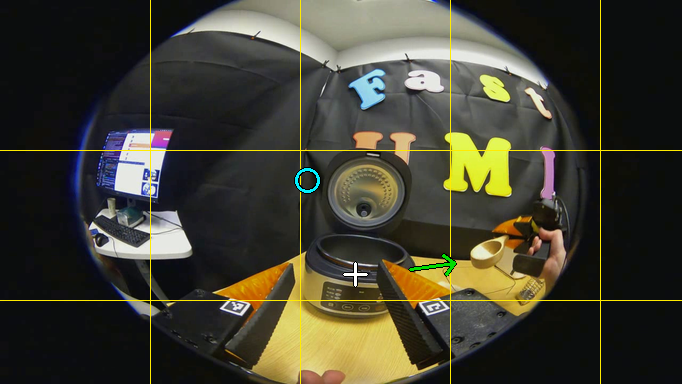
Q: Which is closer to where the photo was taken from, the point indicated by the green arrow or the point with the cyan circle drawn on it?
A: The point indicated by the green arrow.
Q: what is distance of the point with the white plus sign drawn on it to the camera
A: About 0.228 meters.
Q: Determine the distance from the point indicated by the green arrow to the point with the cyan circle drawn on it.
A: About 0.874 meters.
